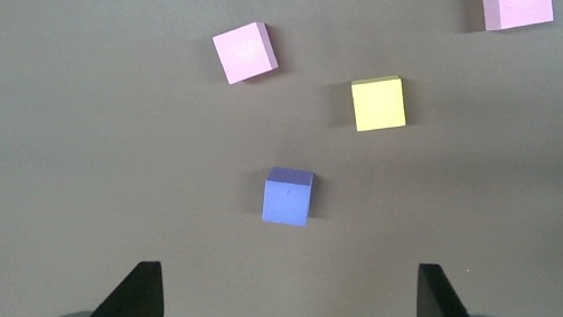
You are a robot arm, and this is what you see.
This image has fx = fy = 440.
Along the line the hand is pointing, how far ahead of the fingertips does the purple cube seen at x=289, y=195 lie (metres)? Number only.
0.415
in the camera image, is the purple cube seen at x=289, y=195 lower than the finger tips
No.
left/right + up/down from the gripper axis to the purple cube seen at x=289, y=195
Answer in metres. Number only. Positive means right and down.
(-0.028, 0.069)
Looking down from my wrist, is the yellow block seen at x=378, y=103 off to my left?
No.
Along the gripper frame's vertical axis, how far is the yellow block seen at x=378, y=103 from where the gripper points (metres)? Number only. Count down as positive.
-0.055
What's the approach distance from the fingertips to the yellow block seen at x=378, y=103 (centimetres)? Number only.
39.1
